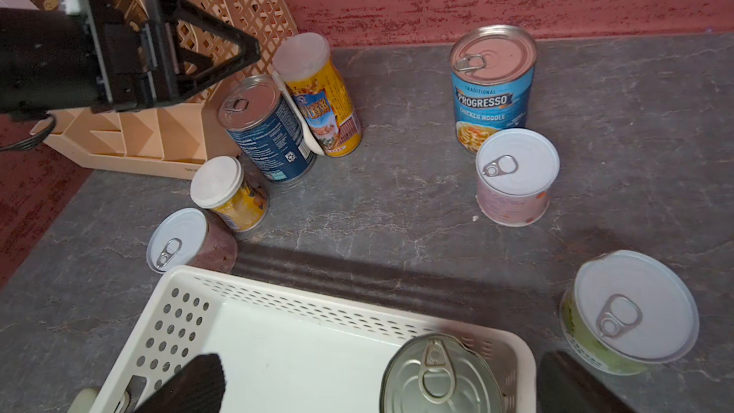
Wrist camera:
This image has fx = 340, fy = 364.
Q1. Tell me the sideways offset of the pink can near (517, 159) relative to the end effector. Give it in mm. Roughly is fine. Leave out the unit. Count right as positive.
A1. +138

Q2. fingertips to the pink can near (517, 159), forward component along the tool axis only (mm)? Roughly is fine. Leave out the unit.
A2. 247

Q3. How far does the hand have to reach forward to get level with the shallow white perforated plastic basket near (304, 349) (mm)? Roughly is fine. Leave out the unit.
A3. 176

Q4. What's the left-right separation from the fingertips to the shallow white perforated plastic basket near (304, 349) (mm)? Roughly is fine. Leave out the unit. Count right as positive.
A4. -73

